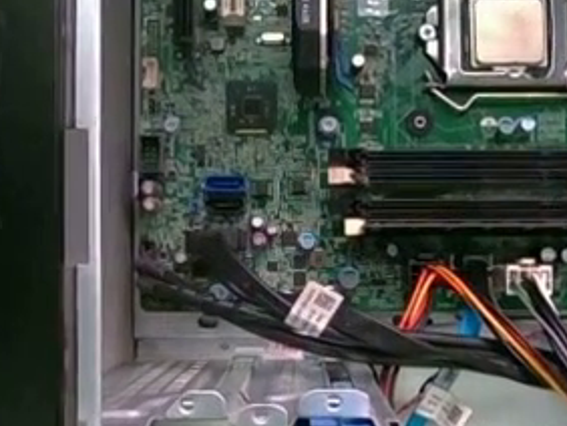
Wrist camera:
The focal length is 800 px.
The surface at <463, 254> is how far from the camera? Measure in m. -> 0.329 m.
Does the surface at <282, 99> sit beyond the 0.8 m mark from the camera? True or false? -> False.
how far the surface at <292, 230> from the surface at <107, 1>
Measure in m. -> 0.115 m.
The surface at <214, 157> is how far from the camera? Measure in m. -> 0.339 m.
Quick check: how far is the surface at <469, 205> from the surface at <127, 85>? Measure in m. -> 0.150 m.
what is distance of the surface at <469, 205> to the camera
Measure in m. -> 0.327 m.
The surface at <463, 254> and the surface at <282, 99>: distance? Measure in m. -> 0.100 m.
